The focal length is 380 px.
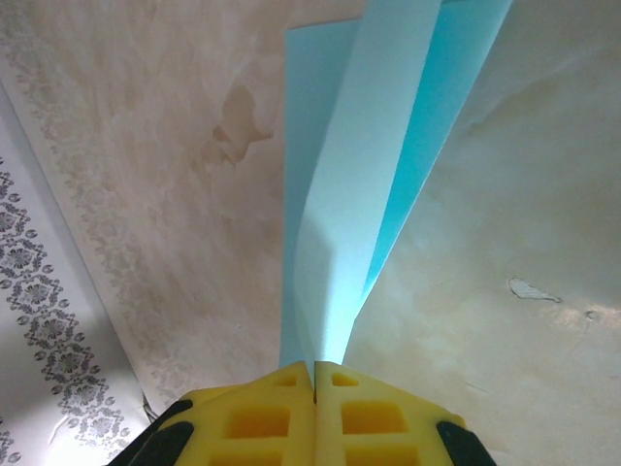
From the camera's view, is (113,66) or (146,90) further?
(113,66)

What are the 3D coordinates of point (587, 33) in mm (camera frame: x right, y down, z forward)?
(54, -40, 74)

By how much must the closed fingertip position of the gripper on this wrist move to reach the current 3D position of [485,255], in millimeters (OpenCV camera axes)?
(48, -30, 13)

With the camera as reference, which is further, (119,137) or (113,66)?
(119,137)

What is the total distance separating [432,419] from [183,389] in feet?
1.330

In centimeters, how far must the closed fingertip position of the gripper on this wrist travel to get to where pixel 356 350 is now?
7.5

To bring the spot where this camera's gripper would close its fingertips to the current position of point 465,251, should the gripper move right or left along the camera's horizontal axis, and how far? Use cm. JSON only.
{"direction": "right", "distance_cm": 4.4}

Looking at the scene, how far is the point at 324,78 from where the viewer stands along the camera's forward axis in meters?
0.124

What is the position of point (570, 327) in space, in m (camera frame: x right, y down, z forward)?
(0.066, 0.023, 0.096)

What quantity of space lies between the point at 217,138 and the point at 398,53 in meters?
0.106

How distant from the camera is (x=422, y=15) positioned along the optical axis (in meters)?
0.094

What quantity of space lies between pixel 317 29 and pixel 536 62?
66 mm

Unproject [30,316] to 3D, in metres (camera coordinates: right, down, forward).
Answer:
(-0.424, 0.119, 0.571)

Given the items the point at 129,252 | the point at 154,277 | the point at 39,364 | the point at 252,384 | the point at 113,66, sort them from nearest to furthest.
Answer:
the point at 252,384 → the point at 113,66 → the point at 154,277 → the point at 129,252 → the point at 39,364

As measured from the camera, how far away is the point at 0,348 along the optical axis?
545mm

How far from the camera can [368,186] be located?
0.126 metres

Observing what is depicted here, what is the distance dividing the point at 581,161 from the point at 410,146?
4.2 cm

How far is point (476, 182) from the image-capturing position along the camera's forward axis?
0.100 meters

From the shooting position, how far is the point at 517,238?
9.8 cm

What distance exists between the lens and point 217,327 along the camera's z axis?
0.271 m

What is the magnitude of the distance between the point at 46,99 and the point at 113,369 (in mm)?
434

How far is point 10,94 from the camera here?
54.8 centimetres

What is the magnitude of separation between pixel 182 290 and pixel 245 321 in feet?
0.285

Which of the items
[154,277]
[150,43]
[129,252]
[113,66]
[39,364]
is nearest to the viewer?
[150,43]

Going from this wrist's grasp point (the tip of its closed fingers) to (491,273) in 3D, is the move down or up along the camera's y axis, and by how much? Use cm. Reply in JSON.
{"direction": "up", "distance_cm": 2.5}

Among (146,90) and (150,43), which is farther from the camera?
(146,90)

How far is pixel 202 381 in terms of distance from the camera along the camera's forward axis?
35.1cm
